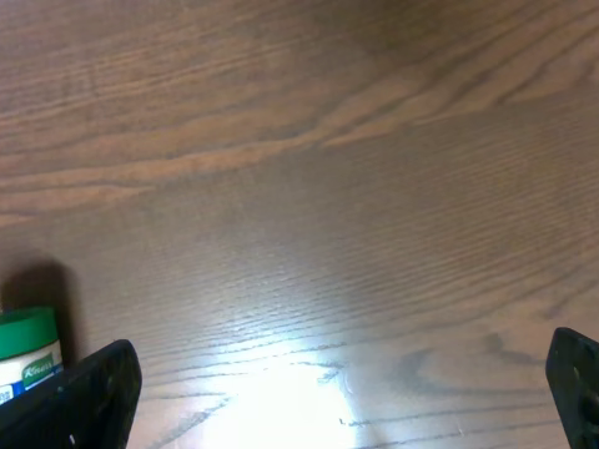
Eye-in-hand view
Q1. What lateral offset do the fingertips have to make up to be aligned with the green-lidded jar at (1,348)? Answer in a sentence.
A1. Measured sideways from the fingers, the position of the green-lidded jar at (1,348) is 22.9 centimetres to the left.

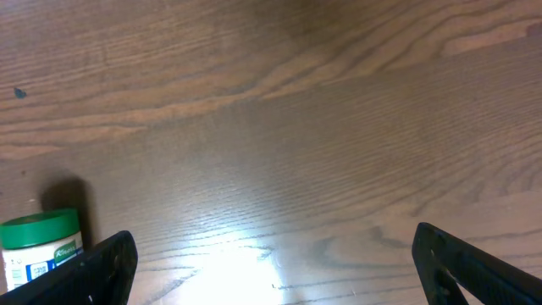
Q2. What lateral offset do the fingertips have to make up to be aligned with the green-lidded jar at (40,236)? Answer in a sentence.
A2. Measured sideways from the fingers, the position of the green-lidded jar at (40,236) is 23.1 centimetres to the left.

